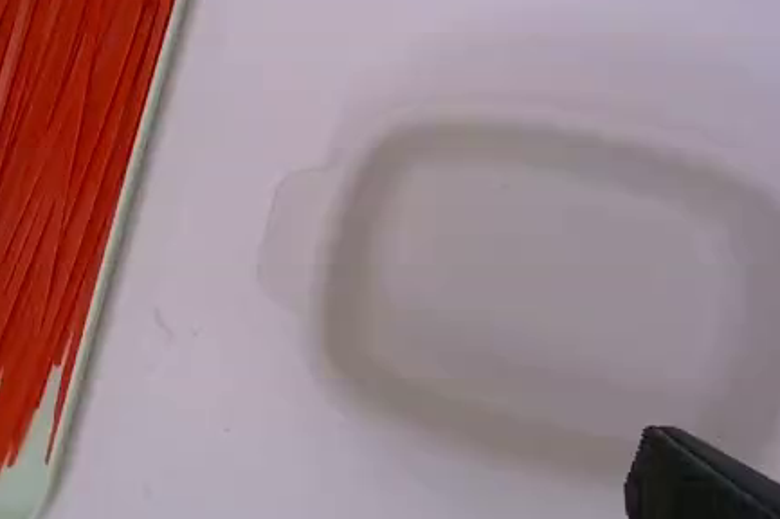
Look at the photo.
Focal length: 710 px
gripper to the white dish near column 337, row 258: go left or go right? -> right
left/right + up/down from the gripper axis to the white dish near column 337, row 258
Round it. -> right: 2cm / down: 8cm
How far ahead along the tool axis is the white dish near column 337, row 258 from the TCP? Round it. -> 20cm
